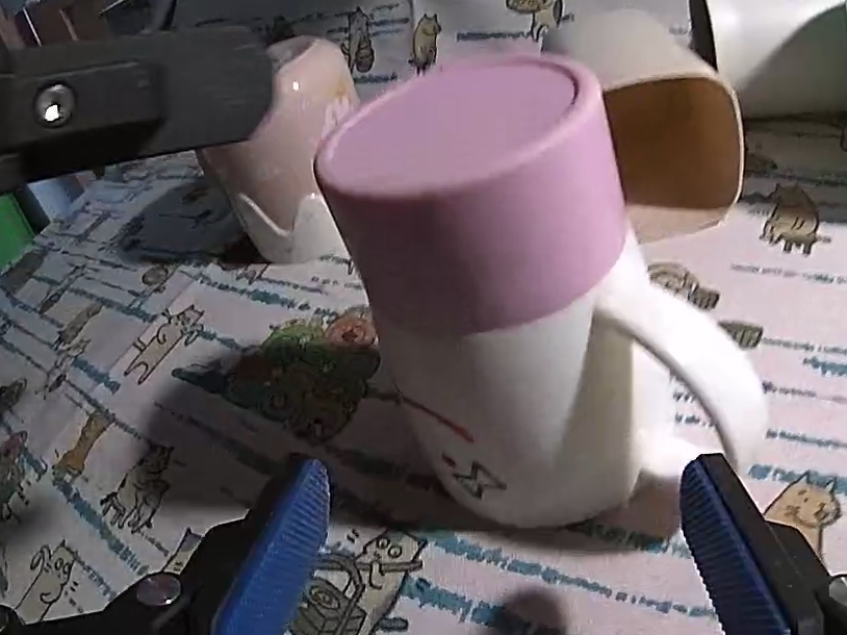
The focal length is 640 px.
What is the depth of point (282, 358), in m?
0.26
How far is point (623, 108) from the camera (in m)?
0.29
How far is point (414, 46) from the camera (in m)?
0.44
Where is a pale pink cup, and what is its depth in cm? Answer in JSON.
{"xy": [531, 341], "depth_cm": 12.9}
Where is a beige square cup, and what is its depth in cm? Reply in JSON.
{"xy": [674, 121], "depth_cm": 26.5}
